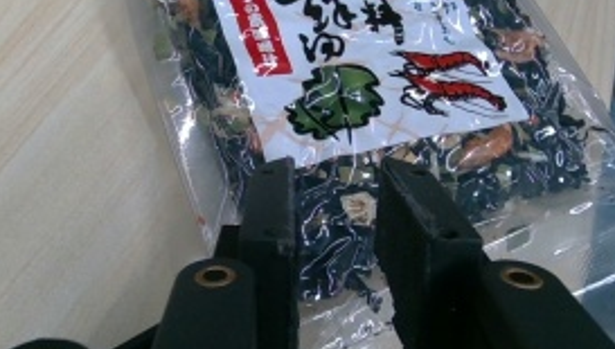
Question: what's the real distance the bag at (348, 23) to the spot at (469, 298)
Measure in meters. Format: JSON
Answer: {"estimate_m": 0.125}

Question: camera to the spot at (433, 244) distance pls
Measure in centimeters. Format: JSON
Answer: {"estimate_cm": 7.6}

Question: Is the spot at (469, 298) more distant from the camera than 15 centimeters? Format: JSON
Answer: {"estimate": false}

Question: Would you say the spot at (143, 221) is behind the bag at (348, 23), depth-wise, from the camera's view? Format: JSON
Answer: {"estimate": false}

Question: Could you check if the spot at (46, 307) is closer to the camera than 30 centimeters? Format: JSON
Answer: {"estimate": true}

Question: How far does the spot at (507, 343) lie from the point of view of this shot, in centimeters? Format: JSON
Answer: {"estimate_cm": 6.3}

